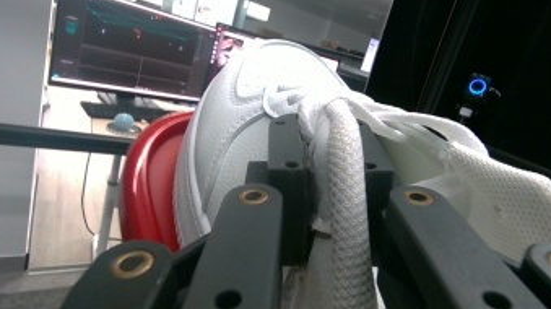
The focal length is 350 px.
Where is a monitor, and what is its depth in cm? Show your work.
Pixel: (130, 51)
Edges: (53, 31), (206, 78)
Size in the image = sqrt((206 - 53)^2 + (78 - 31)^2) = 160 px
True size: about 59.7 cm
Distance from the camera = focal length * true size / size in the image = 350 * 59.7 / 160 = 130.6 cm
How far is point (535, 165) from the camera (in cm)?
109.4
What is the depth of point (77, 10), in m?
1.203
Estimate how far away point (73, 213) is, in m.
1.828
